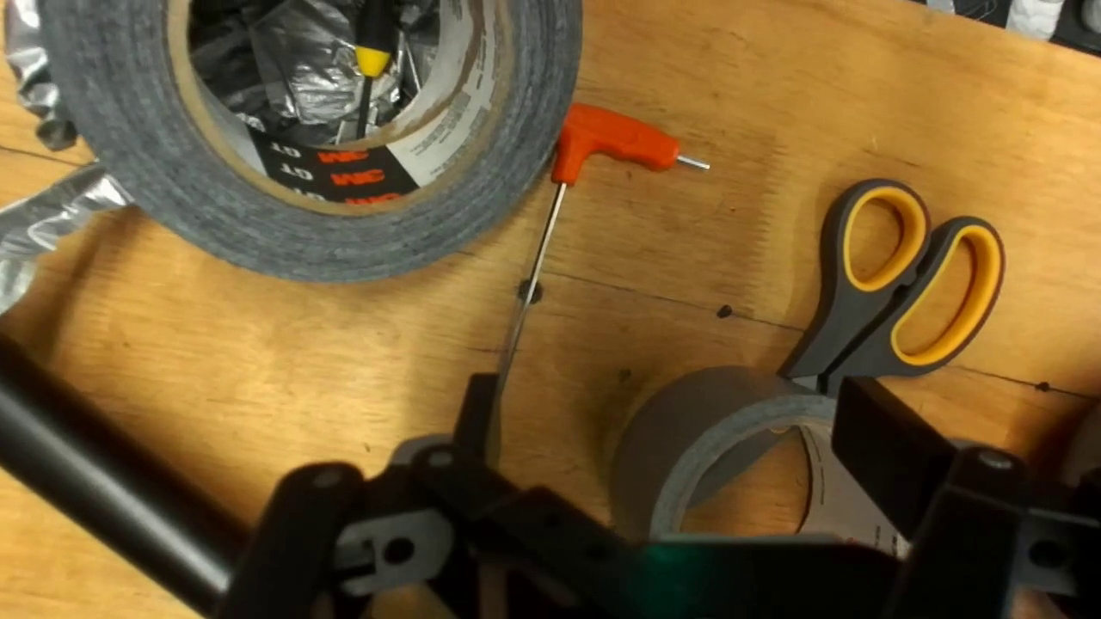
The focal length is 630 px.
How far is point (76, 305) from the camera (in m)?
0.22
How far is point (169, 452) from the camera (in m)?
0.23
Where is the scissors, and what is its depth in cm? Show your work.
Position in the image: (846, 346)
Edge pixels: (823, 277), (982, 324)
Apparent span = sqrt((982 - 823)**2 + (324 - 277)**2) = 166 px
Actual span ~ 6.8 cm
Depth = focal length * actual span / apparent span = 630 * 6.8 / 166 = 25.8 cm
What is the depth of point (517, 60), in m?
0.18
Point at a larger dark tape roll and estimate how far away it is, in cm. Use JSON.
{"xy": [292, 237], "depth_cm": 17.3}
